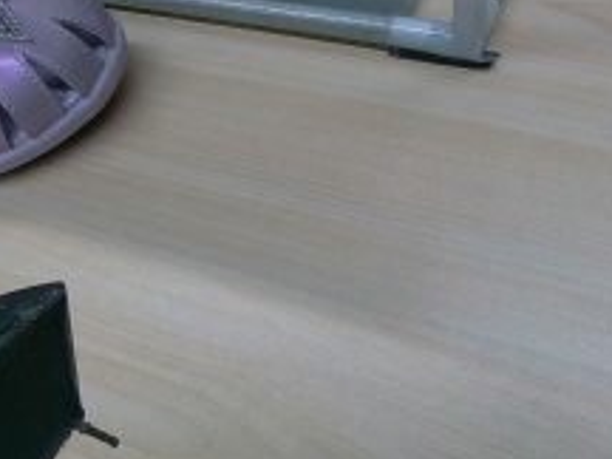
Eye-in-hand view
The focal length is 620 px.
- distance from camera to the bare pale wood-grain desk at (400, 253) (cm): 18
- distant one of the spot at (103, 52), the spot at (570, 389): spot at (103, 52)
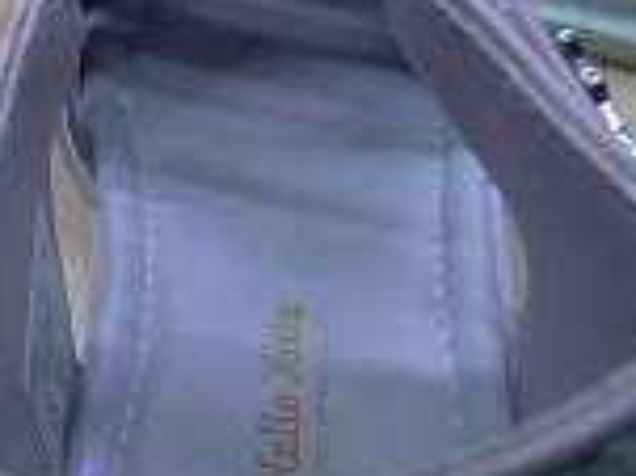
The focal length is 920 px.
- distance from camera to the spot at (355, 40) (cm): 17
- distant one of the spot at (587, 52), the spot at (115, 153): spot at (587, 52)
